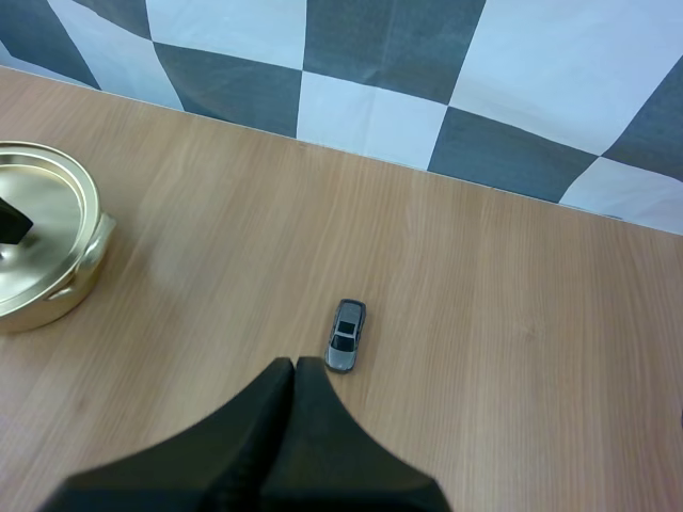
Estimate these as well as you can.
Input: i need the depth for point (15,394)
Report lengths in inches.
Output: 13.0 in.
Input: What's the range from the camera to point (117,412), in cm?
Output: 33.2 cm.
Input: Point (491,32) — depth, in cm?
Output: 34.9 cm.
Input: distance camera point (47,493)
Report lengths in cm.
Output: 30.3 cm.
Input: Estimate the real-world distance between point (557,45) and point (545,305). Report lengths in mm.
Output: 236 mm.
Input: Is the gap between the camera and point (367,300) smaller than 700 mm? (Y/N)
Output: Y.
